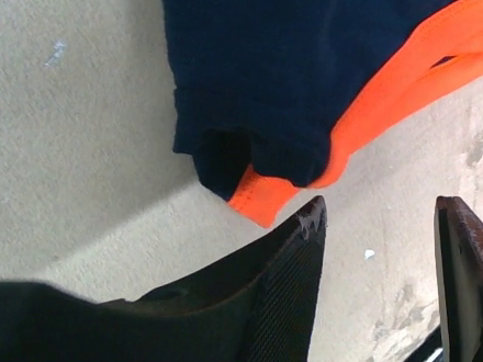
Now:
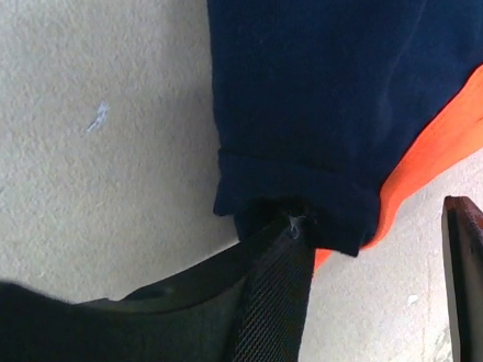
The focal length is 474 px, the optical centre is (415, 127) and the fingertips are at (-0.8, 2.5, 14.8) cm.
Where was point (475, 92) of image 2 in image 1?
[418, 46]
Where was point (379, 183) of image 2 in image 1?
[328, 126]
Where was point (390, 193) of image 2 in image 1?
[340, 137]
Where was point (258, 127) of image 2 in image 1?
[207, 69]
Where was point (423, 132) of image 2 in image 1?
[369, 82]
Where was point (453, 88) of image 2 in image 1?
[397, 42]
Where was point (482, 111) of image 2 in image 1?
[426, 66]
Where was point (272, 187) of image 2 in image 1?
[223, 117]
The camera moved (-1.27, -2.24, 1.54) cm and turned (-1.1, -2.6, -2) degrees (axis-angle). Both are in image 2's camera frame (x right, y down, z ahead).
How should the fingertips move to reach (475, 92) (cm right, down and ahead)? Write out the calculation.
Match in image 1: (418, 46)
Lens distortion: small
With the camera's turn undone = (418, 46) rotated by (1.1, 2.6, 2) degrees = (443, 37)
Shift in y = 37 - 92 = -55 px
Pixels from centre = 37 - 127 = -90 px
Depth = (focal length × move down - pixels from centre × move ahead) / shift = (474 × (-2.24) - (-90) × 1.54) / (-55) = (-1061.76 - (-138.6)) / (-55) = -923.16 / (-55) = 16.8 cm
Right of the camera = (x - centre x) × depth / focal length = (475 - 415) × 16.8 / 474 = 2.1 cm
Down from the camera = (y - centre y) × depth / focal length = (92 - 127) × 16.8 / 474 = -1.2 cm
From the fingertips = (right, down, depth) - fingertips = (2.1, -1.2, 16.8) - (-0.8, 2.5, 14.8) = (2.9, -3.7, 2.0) cm
Would the fingertips close on that exact spot? no
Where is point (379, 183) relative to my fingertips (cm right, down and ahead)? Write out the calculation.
Match in image 1: (328, 126)
Lens distortion: small
With the camera's turn undone = (328, 126) rotated by (1.1, 2.6, 2) degrees = (350, 114)
Shift in y = 114 - 183 = -69 px
Pixels from centre = 114 - 127 = -13 px
Depth = (focal length × move down - pixels from centre × move ahead) / shift = (474 × (-2.24) - (-13) × 1.54) / (-69) = (-1061.76 - (-20.02)) / (-69) = -1041.74 / (-69) = 15.1 cm
Right of the camera = (x - centre x) × depth / focal length = (379 - 415) × 15.1 / 474 = -1.1 cm
Down from the camera = (y - centre y) × depth / focal length = (183 - 127) × 15.1 / 474 = 1.8 cm
From the fingertips = (right, down, depth) - fingertips = (-1.1, 1.8, 15.1) - (-0.8, 2.5, 14.8) = (-0.3, -0.7, 0.3) cm
Would the fingertips close on that exact spot? maybe
